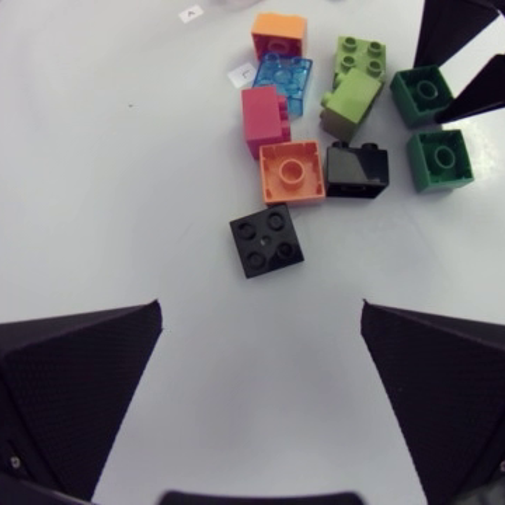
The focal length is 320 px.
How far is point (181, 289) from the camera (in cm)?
18.5
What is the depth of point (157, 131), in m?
0.200
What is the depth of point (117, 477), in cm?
17.5
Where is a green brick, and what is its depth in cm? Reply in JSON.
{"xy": [421, 93], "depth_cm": 15.9}
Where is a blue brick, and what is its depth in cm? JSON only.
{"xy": [284, 72], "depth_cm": 17.4}
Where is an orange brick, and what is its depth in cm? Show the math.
Position in the image: (291, 160)
Endpoints: (289, 142), (294, 201)
Apparent size = sqrt((294 - 289)^2 + (201 - 142)^2) = 59 px
Physical size: about 3.2 cm
Distance from the camera = focal length * physical size / apparent size = 320 * 3.2 / 59 = 17.4 cm
